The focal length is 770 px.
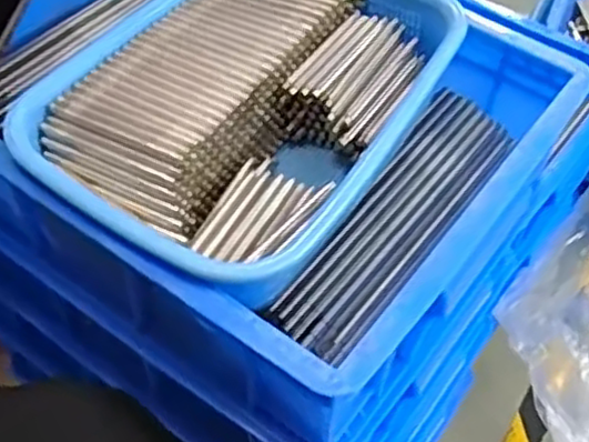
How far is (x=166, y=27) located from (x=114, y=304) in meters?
0.192

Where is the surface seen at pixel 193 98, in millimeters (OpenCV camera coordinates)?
(-64, -78, 487)

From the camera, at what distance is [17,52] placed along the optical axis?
1.942ft

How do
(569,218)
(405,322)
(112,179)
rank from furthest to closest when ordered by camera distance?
(569,218) → (112,179) → (405,322)

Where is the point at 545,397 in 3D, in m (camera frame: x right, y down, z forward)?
(0.285, 0.199, 0.864)

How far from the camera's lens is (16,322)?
720 millimetres

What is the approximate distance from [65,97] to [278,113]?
0.140 m

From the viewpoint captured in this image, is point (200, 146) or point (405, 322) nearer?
point (405, 322)

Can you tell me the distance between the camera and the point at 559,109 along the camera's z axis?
483mm

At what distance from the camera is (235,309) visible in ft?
1.264

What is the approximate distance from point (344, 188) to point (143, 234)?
110 millimetres

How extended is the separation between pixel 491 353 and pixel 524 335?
0.201ft

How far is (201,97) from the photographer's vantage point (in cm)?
49.0

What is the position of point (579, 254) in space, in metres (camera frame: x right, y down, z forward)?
(0.356, 0.042, 0.948)

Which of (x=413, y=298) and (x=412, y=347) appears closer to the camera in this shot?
(x=413, y=298)

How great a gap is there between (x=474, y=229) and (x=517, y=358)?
1.672 feet

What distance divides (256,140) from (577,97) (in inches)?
8.39

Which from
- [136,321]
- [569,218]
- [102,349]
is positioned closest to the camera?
[136,321]

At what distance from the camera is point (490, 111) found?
1.841ft

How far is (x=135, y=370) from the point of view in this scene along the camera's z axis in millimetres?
593

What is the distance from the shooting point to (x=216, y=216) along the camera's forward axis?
1.526 ft

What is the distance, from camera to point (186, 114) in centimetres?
47.4

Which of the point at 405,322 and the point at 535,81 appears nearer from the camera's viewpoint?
the point at 405,322
